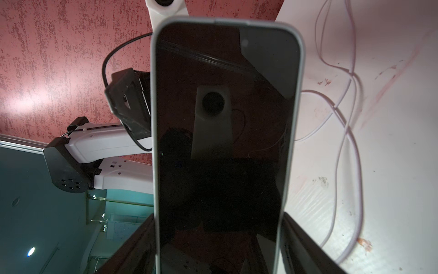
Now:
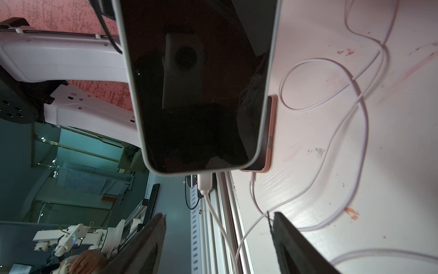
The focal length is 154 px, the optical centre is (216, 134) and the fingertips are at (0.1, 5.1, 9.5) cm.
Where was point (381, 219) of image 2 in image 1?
[392, 248]
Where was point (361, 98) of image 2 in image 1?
[348, 127]
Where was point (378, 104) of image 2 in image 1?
[361, 128]
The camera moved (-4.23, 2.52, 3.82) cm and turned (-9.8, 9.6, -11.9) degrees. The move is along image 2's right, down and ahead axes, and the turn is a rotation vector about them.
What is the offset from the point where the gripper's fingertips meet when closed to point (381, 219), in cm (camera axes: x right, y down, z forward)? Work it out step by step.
In image 1: (392, 248)
Lens distortion: small
Without the rotation = (392, 248) rotated by (9.8, -9.6, 11.9) degrees = (311, 223)
Parallax in x = 311 - 381 = -70 px
Pixels from centre = 311 - 216 = 95 px
Depth = (focal length · move right - pixels from centre · move ahead) / parallax = (154 · (-4.23) - 95 · 3.82) / (-70) = (-651.42 - 362.9) / (-70) = -1014.32 / (-70) = 14.5 cm
Right of the camera ≈ 15.7 cm
Down from the camera ≈ 7.6 cm
Offset = (right, down, depth) - fingertips = (15.7, 7.6, 14.5) - (0.1, 5.1, 9.5) = (15.6, 2.5, 5.0) cm
Is that point where the fingertips would close? no
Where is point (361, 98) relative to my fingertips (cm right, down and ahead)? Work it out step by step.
In image 1: (348, 127)
Lens distortion: small
Without the rotation = (348, 127) rotated by (9.8, -9.6, 11.9) degrees = (311, 125)
Parallax in x = 311 - 361 = -50 px
Pixels from centre = 311 - 216 = 95 px
Depth = (focal length · move right - pixels from centre · move ahead) / parallax = (154 · (-4.23) - 95 · 3.82) / (-50) = (-651.42 - 362.9) / (-50) = -1014.32 / (-50) = 20.3 cm
Right of the camera ≈ 19.3 cm
Down from the camera ≈ -4.4 cm
Offset = (right, down, depth) - fingertips = (19.3, -4.4, 20.3) - (0.1, 5.1, 9.5) = (19.2, -9.5, 10.8) cm
Is that point where the fingertips would close? no
